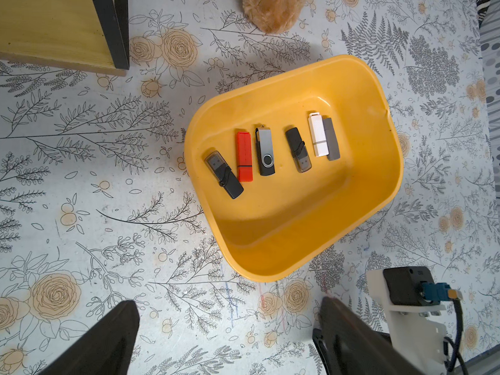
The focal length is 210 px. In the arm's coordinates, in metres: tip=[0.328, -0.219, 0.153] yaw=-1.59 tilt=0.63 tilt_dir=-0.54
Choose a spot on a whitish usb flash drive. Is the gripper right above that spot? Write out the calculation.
Whitish usb flash drive: pixel (316, 122)
Going straight down, the gripper lands at: (179, 246)
Gap right in the image ≈ 0.177 m
Gap up in the image ≈ 0.143 m
Image right, in the arm's axes = (cos(yaw), sin(yaw)) = (cos(-1.59), sin(-1.59)) = (-0.019, -1.000)
Image up, in the arm's axes = (-sin(yaw), cos(yaw)) = (1.000, -0.019)
Move = gap right × image right + gap up × image up = 0.177 × (-0.019, -1.000) + 0.143 × (1.000, -0.019) = (0.140, -0.180) m
Goal = tip + move = (0.328, -0.219) + (0.140, -0.180) = (0.468, -0.399) m
Length of the move = √(0.140² + (-0.180)²) = 0.228 m
Lined up (within 0.02 m)? 0.228 ≥ 0.02, so no
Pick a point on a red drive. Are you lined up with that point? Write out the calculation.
Red drive: pixel (243, 137)
Going straight down, the gripper lands at: (179, 246)
Gap right in the image ≈ 0.072 m
Gap up in the image ≈ 0.116 m
Image right, in the arm's axes = (cos(yaw), sin(yaw)) = (cos(-1.59), sin(-1.59)) = (-0.019, -1.000)
Image up, in the arm's axes = (-sin(yaw), cos(yaw)) = (1.000, -0.019)
Move = gap right × image right + gap up × image up = 0.072 × (-0.019, -1.000) + 0.116 × (1.000, -0.019) = (0.115, -0.074) m
Goal = tip + move = (0.328, -0.219) + (0.115, -0.074) = (0.443, -0.293) m
Length of the move = √(0.115² + (-0.074)²) = 0.137 m
Lined up (within 0.02 m)? 0.137 ≥ 0.02, so no
